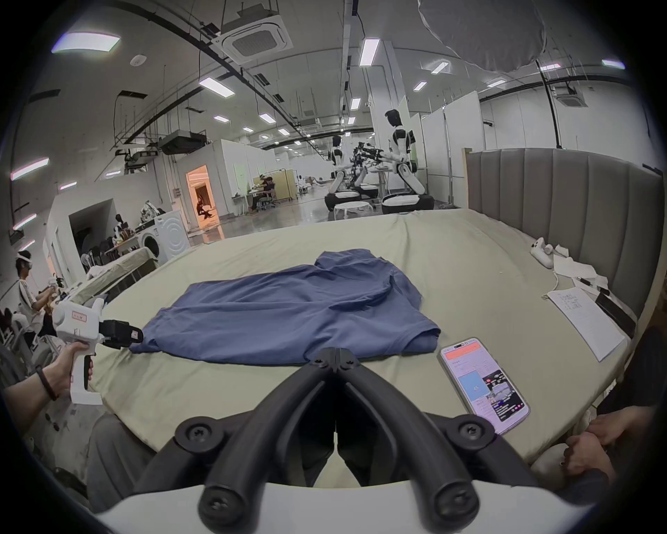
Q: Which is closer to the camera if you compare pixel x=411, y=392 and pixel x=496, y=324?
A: Pixel x=411, y=392.
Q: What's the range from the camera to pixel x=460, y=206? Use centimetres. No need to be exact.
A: Roughly 271 centimetres.
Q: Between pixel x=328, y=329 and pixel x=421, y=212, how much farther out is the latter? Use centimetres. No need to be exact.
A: Roughly 74 centimetres.
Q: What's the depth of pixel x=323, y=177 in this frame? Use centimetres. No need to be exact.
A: Roughly 733 centimetres.
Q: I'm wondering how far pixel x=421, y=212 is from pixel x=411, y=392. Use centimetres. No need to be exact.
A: Roughly 105 centimetres.
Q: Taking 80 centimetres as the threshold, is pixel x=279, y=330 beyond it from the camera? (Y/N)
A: N.
